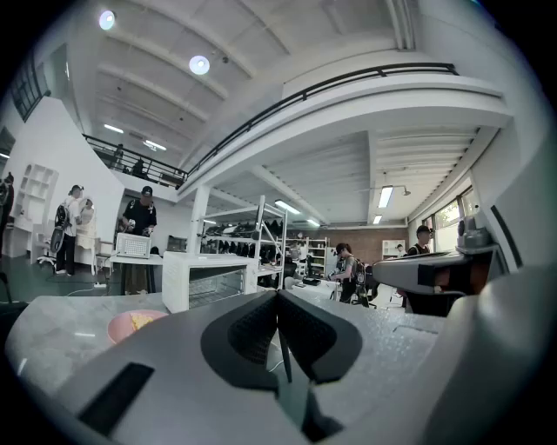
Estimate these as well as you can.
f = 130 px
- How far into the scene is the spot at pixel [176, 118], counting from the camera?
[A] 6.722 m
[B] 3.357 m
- B
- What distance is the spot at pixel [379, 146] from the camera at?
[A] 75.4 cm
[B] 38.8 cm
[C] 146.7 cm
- C
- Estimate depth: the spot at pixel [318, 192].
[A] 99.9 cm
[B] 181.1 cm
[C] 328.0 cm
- C
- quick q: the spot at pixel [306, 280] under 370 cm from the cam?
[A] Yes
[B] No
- A
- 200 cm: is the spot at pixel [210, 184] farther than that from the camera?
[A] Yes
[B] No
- A
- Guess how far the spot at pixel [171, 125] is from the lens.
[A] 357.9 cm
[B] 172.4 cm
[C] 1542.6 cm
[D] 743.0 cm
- A
